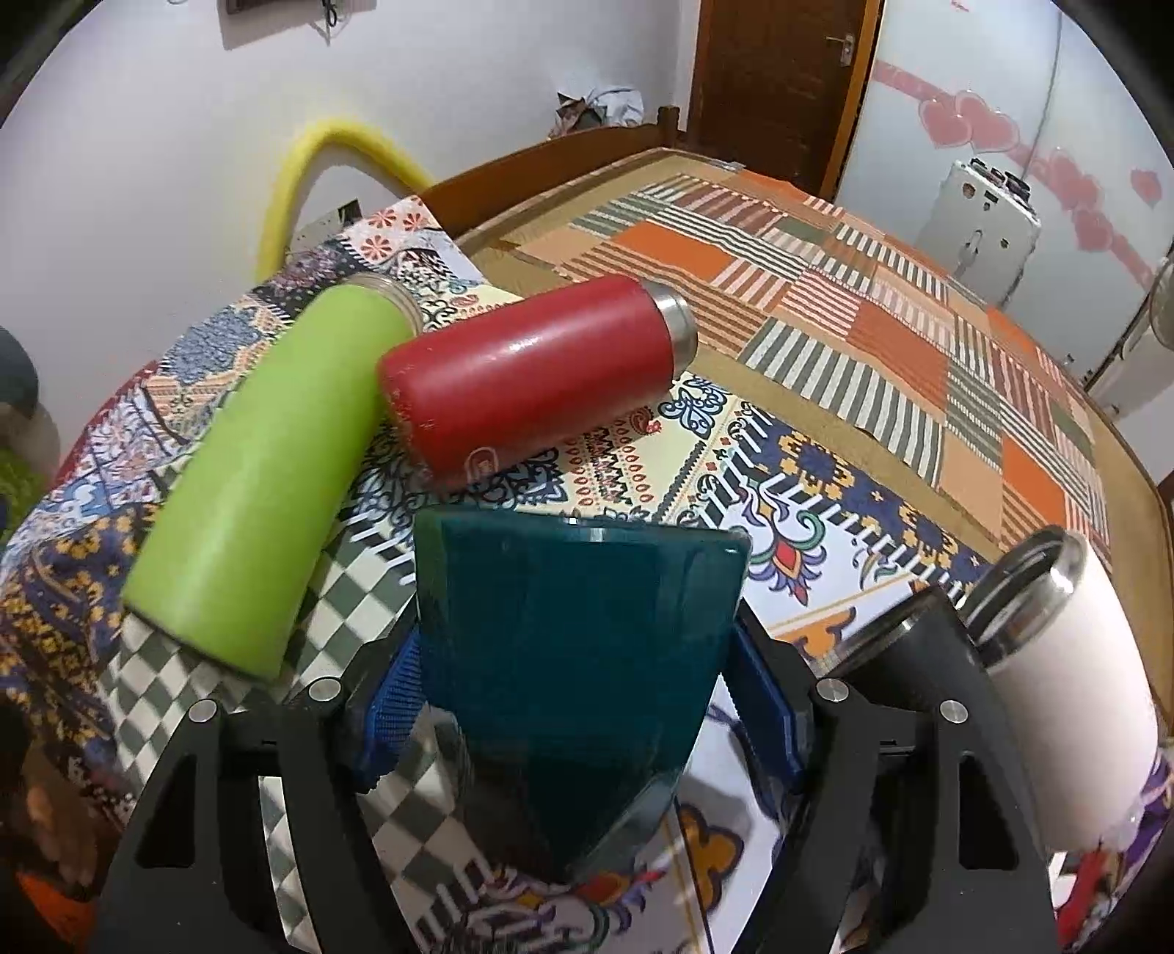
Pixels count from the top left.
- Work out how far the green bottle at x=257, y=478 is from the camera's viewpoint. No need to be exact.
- Roughly 121 millimeters
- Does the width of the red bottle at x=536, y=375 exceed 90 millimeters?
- No
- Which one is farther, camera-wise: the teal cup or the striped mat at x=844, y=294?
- The striped mat
